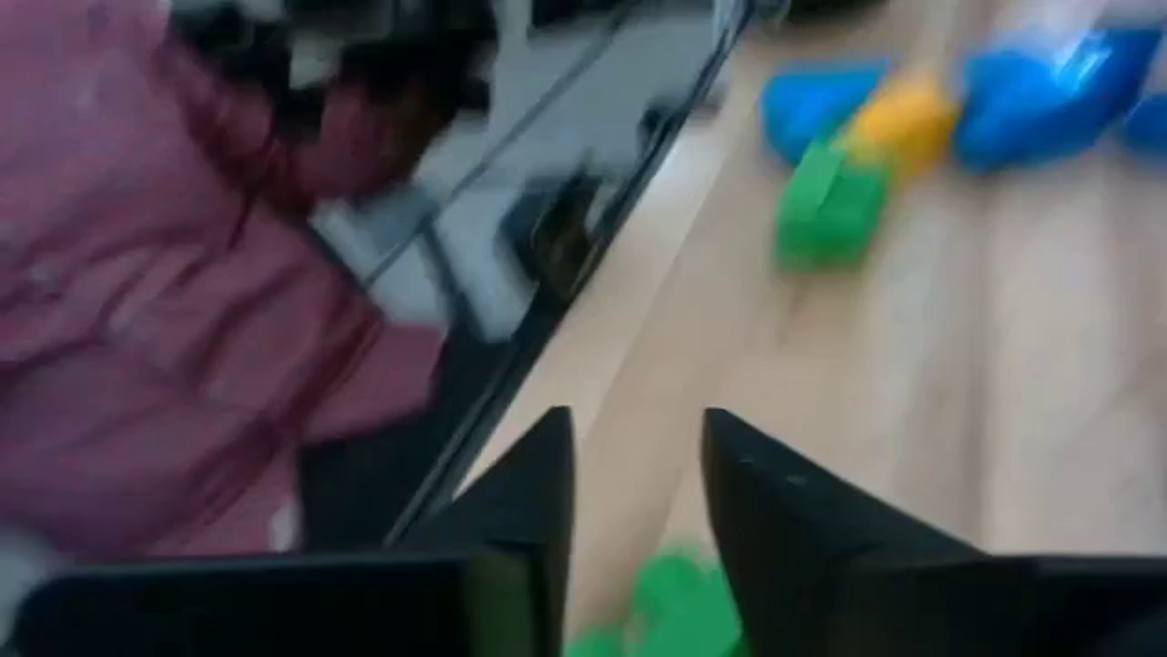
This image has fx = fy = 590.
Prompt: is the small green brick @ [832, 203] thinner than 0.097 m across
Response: Yes.

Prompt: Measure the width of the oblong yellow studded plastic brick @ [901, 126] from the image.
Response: To grasp the oblong yellow studded plastic brick @ [901, 126], the gripper must open about 0.05 m.

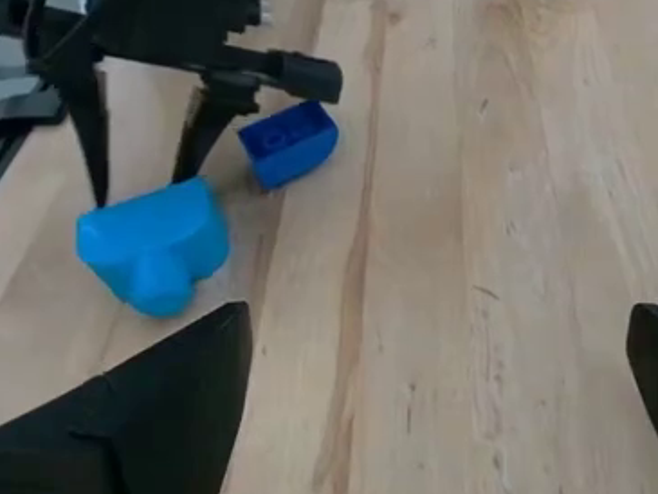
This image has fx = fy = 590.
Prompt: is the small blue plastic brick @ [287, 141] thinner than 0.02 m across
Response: No.

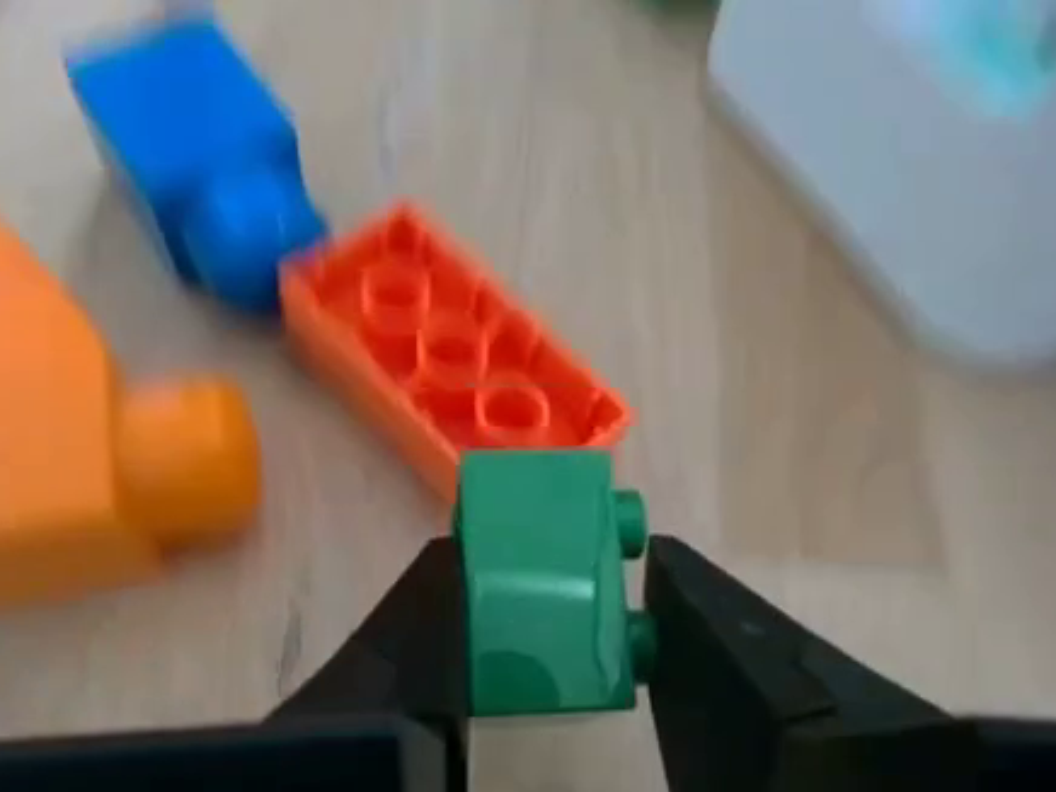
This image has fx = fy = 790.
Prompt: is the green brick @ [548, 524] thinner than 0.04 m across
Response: Yes.

